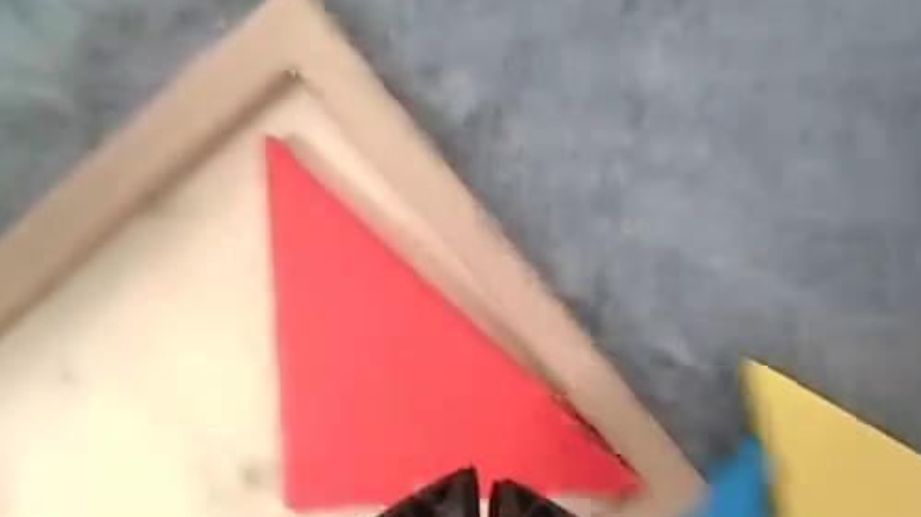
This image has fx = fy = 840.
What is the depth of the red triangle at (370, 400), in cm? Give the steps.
Real size ≈ 4.9 cm
Edges: (284, 494), (456, 308)
Size in the image = sqrt((456 - 284)^2 + (494 - 308)^2) = 253 px
Distance = focal length * real size / size in the image = 840 * 4.9 / 253 = 16.3 cm
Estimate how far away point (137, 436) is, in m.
0.16
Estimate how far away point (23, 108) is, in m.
0.15
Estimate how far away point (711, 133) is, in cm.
16.3
